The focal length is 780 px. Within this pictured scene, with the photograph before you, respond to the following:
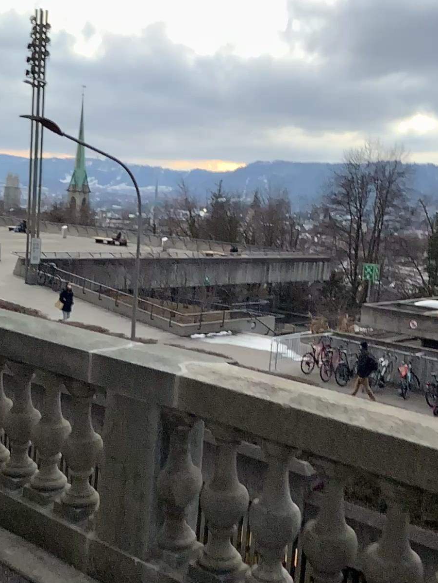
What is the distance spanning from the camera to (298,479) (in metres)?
2.91

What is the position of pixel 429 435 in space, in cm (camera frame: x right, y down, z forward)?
(70, 48, 257)

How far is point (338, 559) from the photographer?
2.81 meters

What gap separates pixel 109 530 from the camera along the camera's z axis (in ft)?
11.5

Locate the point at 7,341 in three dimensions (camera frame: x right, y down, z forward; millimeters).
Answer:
(-1118, 265, 4065)

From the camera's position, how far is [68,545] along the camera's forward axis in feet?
12.1

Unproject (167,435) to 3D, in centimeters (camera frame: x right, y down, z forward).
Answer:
(-22, 63, 334)

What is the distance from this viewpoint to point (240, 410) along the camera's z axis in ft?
9.83

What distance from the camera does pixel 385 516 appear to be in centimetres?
269

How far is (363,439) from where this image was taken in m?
2.64

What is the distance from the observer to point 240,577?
10.2 feet

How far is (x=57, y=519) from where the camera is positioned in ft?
12.3
